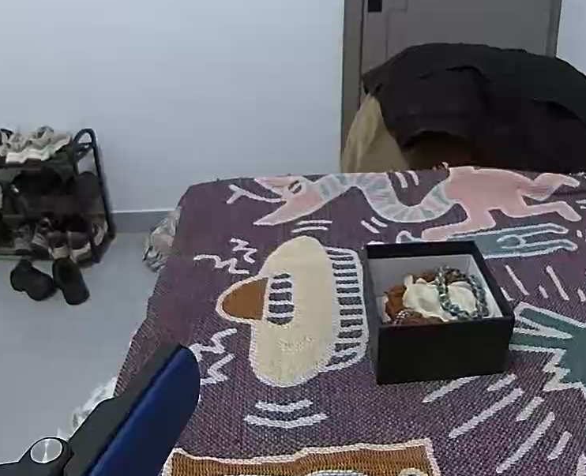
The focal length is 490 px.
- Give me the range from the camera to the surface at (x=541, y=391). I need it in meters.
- about 0.338 meters
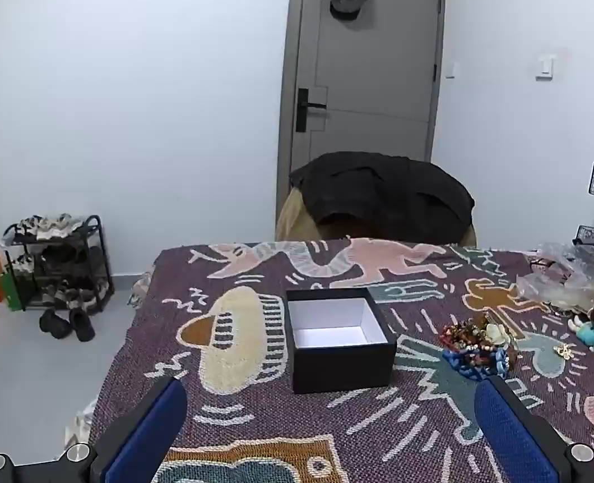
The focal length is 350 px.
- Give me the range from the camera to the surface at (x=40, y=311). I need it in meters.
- about 1.640 meters
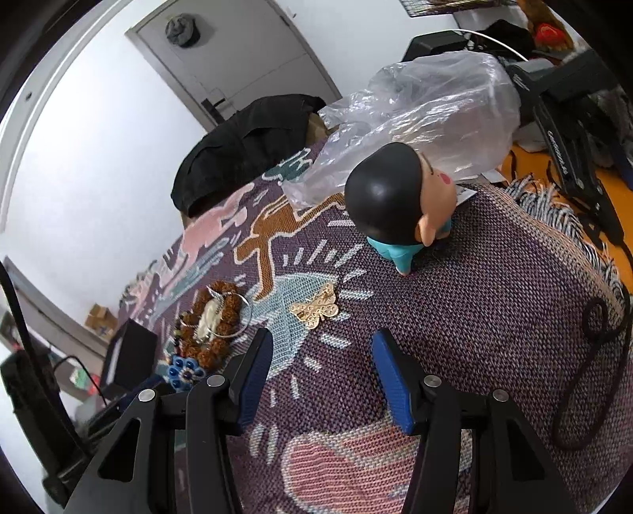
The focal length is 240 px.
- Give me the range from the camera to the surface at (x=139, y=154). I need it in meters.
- about 1.218 meters
